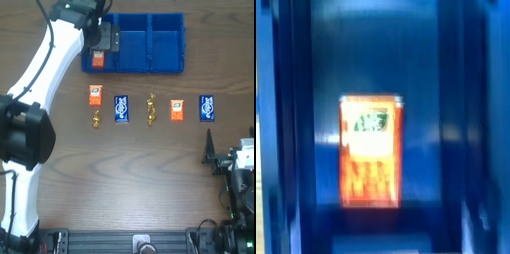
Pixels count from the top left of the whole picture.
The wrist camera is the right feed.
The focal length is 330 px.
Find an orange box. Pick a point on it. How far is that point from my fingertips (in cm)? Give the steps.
Where the fingertips would meet: pixel (370, 246), depth ≈ 9.6 cm
Orange box: pixel (369, 151), depth ≈ 16.6 cm
Ahead = object depth - fingertip depth = 16.6 - 9.6 = 7.0 cm
Right of the fingertips ≈ 0.0 cm
Down from the fingertips ≈ -2.3 cm
Distance = sqrt(ahead^2 + right^2 + down^2) = sqrt(7.0^2 + 0.0^2 + (-2.3)^2) = 7.4 cm
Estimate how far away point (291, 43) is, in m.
0.159
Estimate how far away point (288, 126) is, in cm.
15.1
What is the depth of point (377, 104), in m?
0.167
